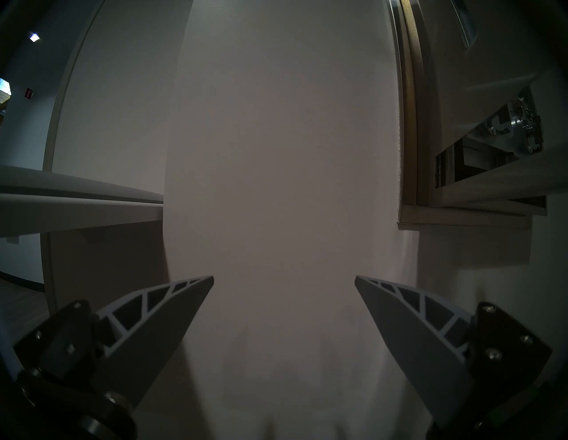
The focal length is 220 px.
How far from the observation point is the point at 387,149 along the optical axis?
265mm

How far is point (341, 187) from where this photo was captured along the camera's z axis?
25.7 cm

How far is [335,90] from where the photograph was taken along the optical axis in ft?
0.826

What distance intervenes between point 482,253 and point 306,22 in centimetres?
42.7

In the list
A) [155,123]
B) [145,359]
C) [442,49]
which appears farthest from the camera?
[155,123]

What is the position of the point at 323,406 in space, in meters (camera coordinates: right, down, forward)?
(0.055, 0.257, 0.263)

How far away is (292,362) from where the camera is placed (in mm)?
255

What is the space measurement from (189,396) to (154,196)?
0.828 ft

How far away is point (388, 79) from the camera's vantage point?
0.861 feet

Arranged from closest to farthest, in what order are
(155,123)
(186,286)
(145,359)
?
(145,359)
(186,286)
(155,123)

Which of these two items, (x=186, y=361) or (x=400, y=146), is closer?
(x=186, y=361)

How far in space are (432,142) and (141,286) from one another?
37.3 centimetres

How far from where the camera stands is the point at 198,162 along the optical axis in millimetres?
232

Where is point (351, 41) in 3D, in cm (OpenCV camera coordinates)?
(9.1, -23.9, 25.3)

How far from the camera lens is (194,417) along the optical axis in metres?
0.238

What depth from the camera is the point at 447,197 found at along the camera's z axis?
22.1 centimetres

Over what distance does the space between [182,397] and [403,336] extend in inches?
11.82

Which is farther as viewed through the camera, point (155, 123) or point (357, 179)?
point (155, 123)

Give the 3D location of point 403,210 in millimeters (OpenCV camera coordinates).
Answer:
(153, -13, 266)

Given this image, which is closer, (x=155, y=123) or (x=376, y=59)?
(x=376, y=59)

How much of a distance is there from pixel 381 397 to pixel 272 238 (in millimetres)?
293

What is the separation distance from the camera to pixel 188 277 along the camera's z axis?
0.234m

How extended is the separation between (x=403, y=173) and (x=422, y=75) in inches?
4.97
